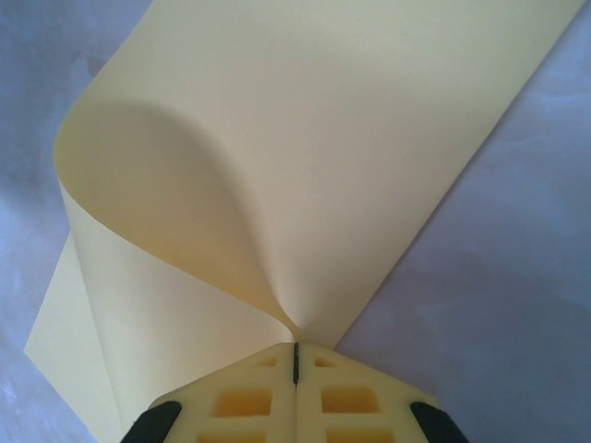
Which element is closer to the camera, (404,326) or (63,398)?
(404,326)

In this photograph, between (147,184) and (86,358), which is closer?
(147,184)

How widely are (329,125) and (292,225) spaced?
0.086 ft

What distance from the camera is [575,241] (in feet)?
0.226

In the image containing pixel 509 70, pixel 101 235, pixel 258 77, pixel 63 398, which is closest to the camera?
pixel 509 70

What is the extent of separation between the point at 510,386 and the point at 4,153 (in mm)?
180

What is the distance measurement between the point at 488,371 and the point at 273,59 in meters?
0.087

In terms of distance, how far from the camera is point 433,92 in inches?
3.00

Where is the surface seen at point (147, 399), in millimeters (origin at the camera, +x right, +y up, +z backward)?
(-48, -56, -116)

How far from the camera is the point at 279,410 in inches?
2.41

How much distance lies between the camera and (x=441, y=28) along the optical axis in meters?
0.075

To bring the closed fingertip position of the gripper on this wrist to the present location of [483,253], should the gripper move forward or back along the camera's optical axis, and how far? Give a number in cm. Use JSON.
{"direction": "back", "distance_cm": 1.8}

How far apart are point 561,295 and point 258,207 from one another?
2.74 inches

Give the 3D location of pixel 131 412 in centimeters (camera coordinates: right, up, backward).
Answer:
(-5.5, -6.3, -12.0)

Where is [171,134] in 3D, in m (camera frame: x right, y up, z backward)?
(-0.035, 0.026, -0.103)

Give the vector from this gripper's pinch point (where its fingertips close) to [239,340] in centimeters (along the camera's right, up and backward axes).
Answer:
(-1.6, 0.4, -0.5)

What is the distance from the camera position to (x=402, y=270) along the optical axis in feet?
0.270

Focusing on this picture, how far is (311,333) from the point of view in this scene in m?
0.093

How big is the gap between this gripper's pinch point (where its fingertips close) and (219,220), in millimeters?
43

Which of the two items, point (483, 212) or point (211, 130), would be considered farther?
point (211, 130)

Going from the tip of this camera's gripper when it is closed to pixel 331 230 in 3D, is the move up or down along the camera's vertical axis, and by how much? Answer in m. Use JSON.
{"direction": "up", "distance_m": 0.034}

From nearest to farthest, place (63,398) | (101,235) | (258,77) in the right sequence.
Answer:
1. (258,77)
2. (101,235)
3. (63,398)

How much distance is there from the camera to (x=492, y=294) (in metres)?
0.075

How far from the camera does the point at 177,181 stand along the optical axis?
103 mm

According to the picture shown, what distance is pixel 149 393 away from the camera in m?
0.115

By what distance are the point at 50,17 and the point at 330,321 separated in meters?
0.134

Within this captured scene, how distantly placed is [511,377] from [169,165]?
3.90 inches
